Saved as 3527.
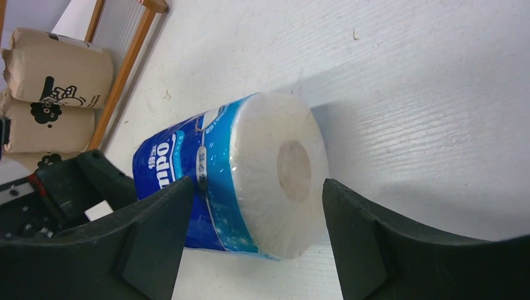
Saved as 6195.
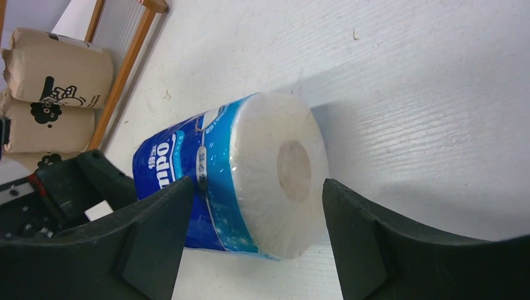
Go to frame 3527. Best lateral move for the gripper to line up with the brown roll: left.
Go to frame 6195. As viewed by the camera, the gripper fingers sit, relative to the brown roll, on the right.
